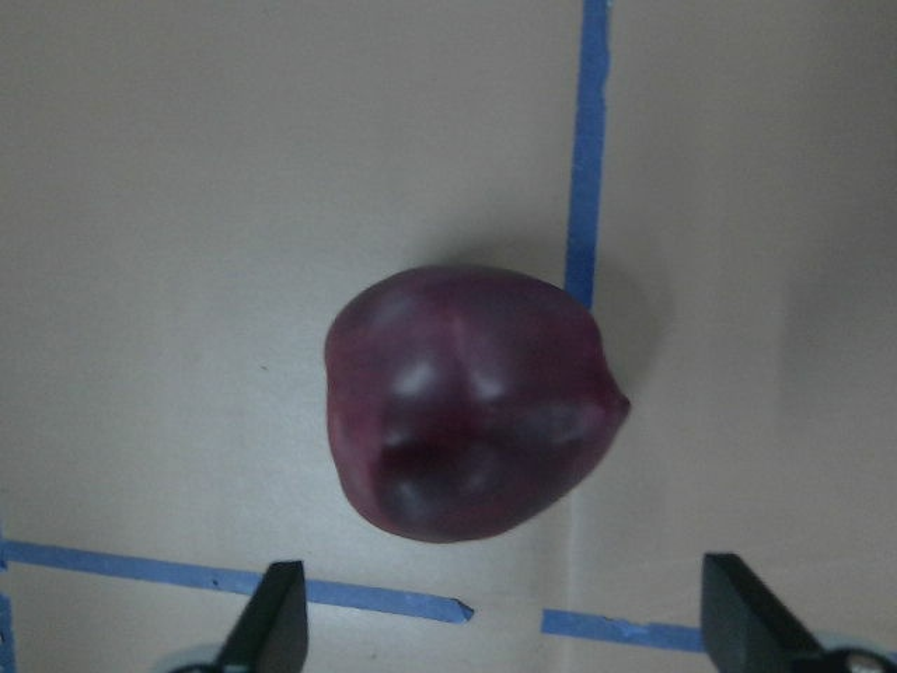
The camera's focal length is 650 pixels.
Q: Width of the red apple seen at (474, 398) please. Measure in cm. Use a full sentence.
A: The red apple seen at (474, 398) is roughly 8.1 cm across.
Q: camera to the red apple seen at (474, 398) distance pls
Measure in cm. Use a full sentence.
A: From where the picture was taken, the red apple seen at (474, 398) is about 16.7 cm away.
